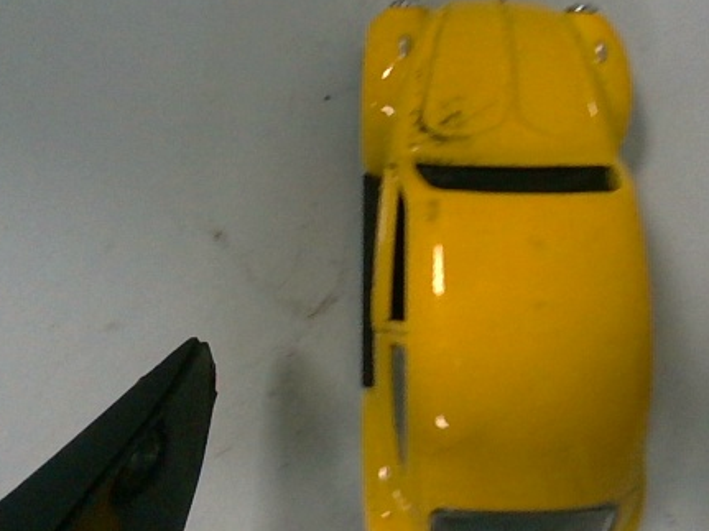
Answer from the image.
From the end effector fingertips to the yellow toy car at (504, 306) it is 1.9 centimetres.
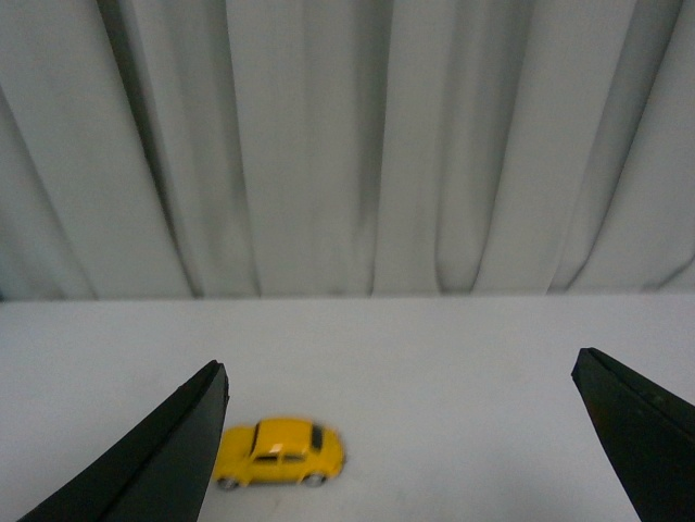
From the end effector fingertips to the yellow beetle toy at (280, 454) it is 27.2 centimetres.
